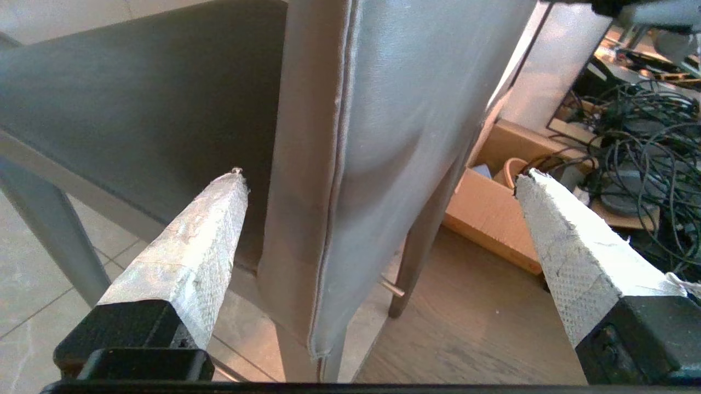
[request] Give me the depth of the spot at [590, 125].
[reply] 107.5 cm.
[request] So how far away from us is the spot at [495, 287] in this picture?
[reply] 96.8 cm.
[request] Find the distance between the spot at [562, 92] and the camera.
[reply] 97.1 cm.
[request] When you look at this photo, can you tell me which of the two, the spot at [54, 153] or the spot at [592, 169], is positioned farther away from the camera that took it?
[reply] The spot at [592, 169].
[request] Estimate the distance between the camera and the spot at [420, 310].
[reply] 87.8 cm.
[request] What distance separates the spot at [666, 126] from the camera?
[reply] 100.8 cm.
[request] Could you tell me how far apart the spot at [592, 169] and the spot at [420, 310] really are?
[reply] 56.3 cm.
